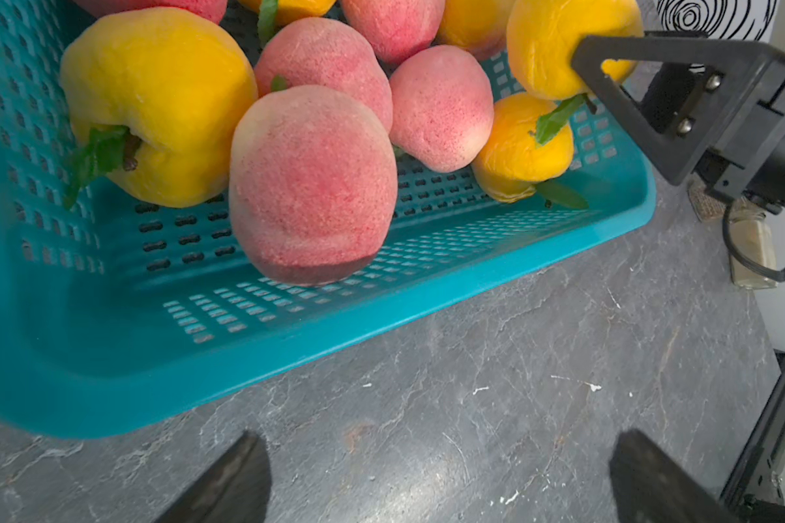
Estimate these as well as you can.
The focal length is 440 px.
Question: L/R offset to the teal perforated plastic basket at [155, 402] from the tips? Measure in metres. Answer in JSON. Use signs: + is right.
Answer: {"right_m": -0.079}

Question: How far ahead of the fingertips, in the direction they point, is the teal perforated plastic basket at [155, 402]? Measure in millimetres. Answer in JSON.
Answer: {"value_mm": 22}

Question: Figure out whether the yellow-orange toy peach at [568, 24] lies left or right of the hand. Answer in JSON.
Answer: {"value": "right"}

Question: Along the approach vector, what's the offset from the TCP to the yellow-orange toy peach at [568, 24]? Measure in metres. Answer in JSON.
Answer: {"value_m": 0.188}

